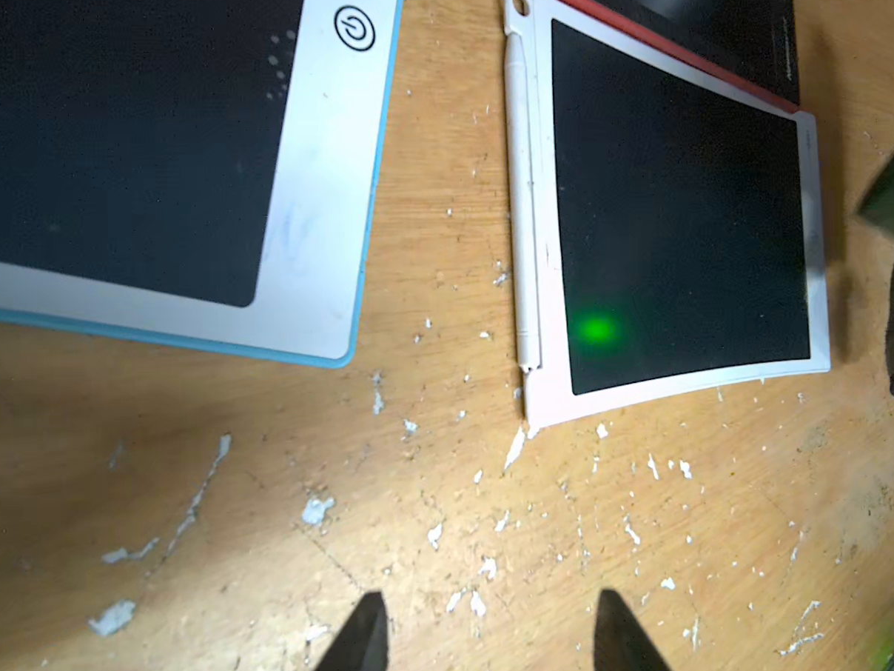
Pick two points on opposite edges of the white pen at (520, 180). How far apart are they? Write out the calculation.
Physical span ≈ 12.0 cm
Opposite edges: (514, 33), (529, 371)
Apparent span = √((529 − 514)² + (371 − 33)²) = 338 px
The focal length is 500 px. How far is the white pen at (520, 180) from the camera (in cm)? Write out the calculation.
Depth = focal length × physical span / apparent span = 500 × 12.0 / 338 = 17.8 cm
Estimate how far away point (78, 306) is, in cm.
11.5
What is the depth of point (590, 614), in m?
0.204
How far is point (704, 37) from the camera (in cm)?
26.0
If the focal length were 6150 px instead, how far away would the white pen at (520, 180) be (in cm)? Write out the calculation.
Depth = focal length × physical span / apparent span = 6150 × 12.0 / 338 = 218.3 cm
